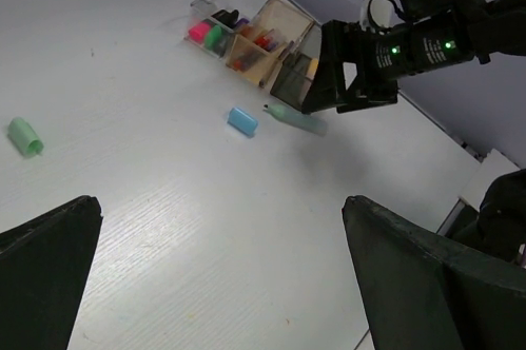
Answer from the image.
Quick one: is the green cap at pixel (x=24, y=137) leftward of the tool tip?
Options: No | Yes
Yes
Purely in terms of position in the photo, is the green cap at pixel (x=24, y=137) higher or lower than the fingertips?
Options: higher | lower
higher
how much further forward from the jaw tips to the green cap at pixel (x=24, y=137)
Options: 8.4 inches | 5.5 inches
8.4 inches
